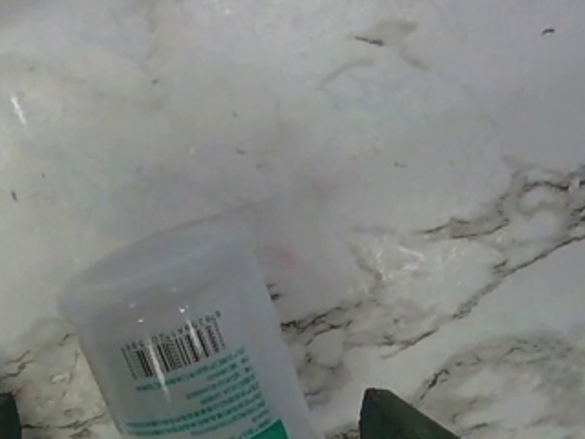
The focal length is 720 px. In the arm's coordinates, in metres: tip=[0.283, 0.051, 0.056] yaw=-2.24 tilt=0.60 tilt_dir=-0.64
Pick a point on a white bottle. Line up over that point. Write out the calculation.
White bottle: pixel (172, 315)
Where the gripper would land: (187, 409)
Gap right in the picture ≈ -0.003 m
Gap up in the picture ≈ 0.020 m
Picture right, in the arm's axes = (cos(yaw), sin(yaw)) = (cos(-2.24), sin(-2.24)) = (-0.620, -0.784)
Picture up, in the arm's axes = (-sin(yaw), cos(yaw)) = (0.784, -0.620)
Move = gap right × picture right + gap up × picture up = -0.003 × (-0.620, -0.784) + 0.020 × (0.784, -0.620) = (0.018, -0.010) m
Goal = tip + move = (0.283, 0.051) + (0.018, -0.010) = (0.301, 0.041) m
Distance to move = √(0.018² + (-0.010)²) = 0.021 m
Lined up before the move (within 0.02 m)? 0.021 ≥ 0.02, so no
